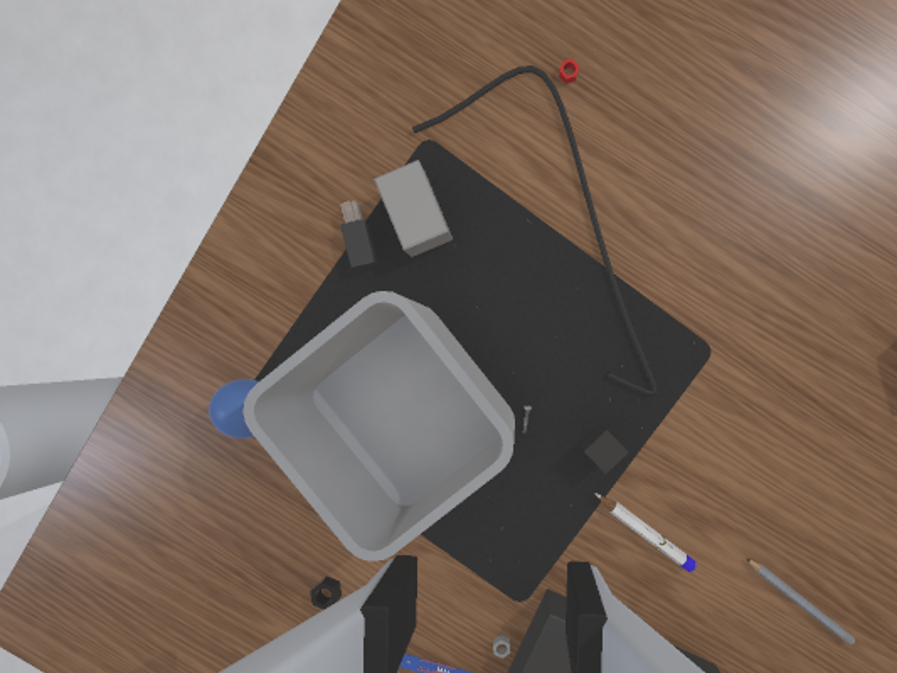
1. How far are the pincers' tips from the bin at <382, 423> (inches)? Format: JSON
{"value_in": 8.4}
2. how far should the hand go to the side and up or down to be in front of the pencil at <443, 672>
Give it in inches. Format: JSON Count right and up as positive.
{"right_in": -2.0, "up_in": -6.2}
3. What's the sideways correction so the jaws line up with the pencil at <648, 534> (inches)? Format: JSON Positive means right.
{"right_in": 4.1}
